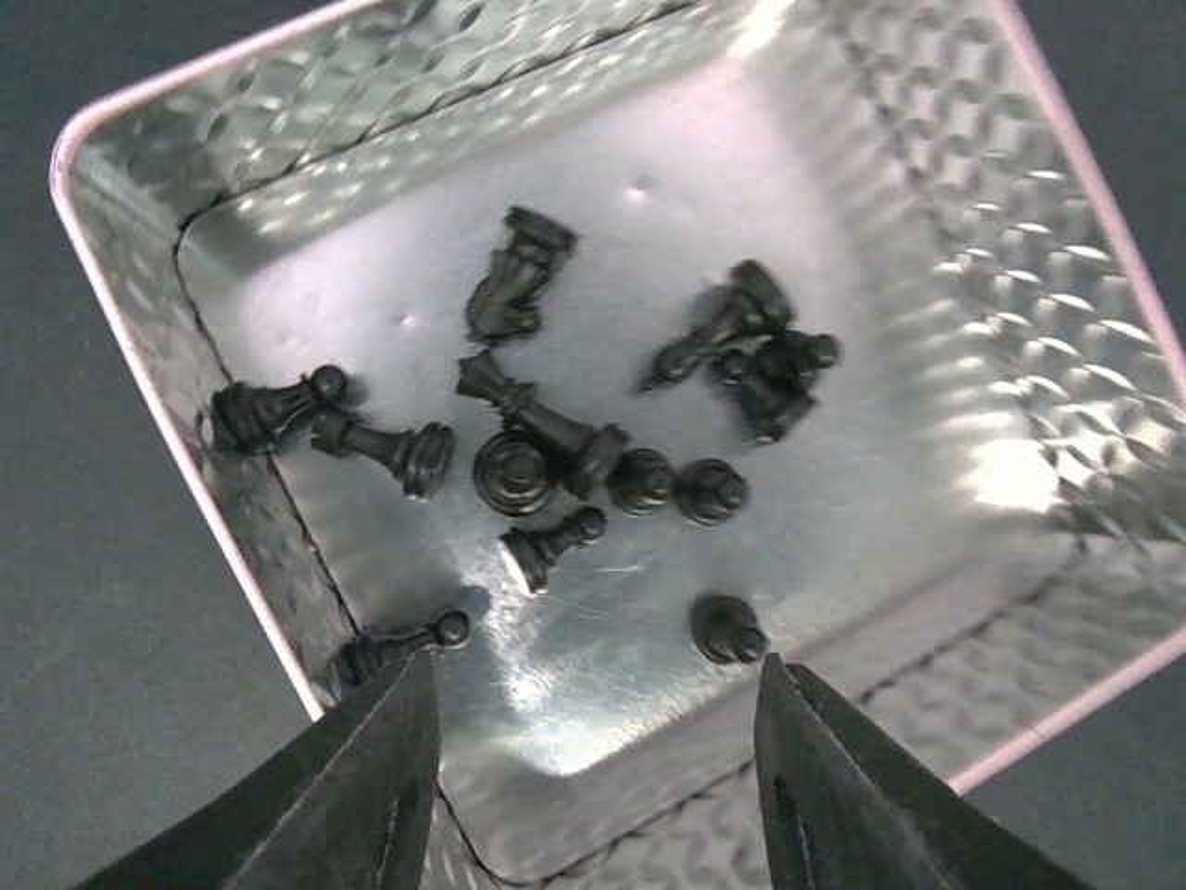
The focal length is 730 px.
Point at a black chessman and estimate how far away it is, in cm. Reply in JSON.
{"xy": [586, 453], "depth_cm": 15.6}
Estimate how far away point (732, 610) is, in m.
0.169
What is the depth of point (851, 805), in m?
0.063
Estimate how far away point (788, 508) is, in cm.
17.7
